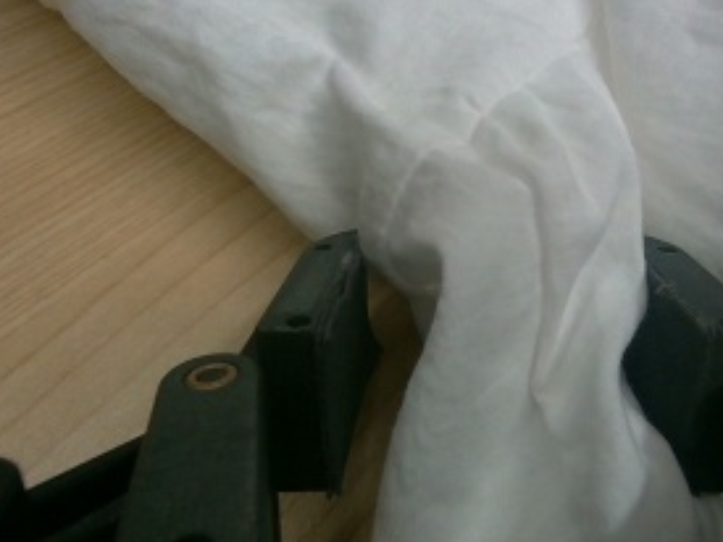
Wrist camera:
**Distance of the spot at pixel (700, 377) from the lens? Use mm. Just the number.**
67

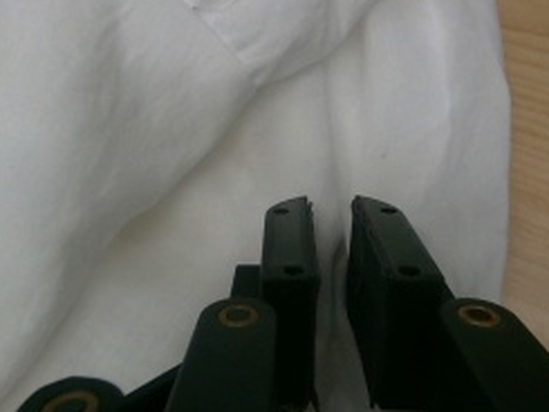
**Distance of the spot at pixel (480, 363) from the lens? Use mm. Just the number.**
59

